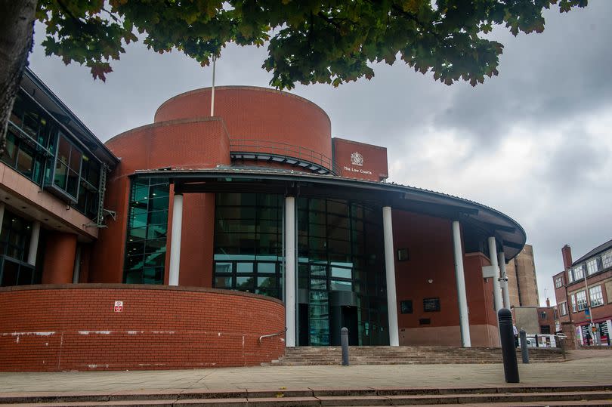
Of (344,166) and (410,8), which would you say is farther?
(344,166)

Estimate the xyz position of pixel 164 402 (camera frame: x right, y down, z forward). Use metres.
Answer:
(-1.51, 2.13, 5.70)

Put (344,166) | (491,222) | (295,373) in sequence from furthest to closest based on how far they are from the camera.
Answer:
(344,166) → (491,222) → (295,373)

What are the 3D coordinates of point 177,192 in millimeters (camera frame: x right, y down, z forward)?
(-5332, -440, 22250)

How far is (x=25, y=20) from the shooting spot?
368 cm

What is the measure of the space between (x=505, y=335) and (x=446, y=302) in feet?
68.7

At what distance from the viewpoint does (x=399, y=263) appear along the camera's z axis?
30.2 m

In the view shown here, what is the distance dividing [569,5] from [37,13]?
21.5 feet

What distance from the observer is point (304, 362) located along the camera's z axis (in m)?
16.1

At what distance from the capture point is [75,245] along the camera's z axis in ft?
81.5

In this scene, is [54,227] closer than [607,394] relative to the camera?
No

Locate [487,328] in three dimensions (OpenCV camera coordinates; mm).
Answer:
(9408, 6455, 27672)

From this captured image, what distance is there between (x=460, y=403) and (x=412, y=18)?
182 inches

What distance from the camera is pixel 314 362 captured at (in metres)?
16.2

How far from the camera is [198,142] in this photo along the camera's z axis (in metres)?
25.5

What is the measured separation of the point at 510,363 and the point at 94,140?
21958mm

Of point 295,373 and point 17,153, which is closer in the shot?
point 295,373

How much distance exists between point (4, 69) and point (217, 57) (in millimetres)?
4917

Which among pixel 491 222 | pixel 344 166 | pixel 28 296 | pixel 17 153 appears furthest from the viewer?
pixel 344 166

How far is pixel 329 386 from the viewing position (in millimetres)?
6941

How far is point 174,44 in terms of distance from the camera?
7855mm

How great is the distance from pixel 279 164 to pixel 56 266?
476 inches

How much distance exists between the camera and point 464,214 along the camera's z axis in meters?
26.5
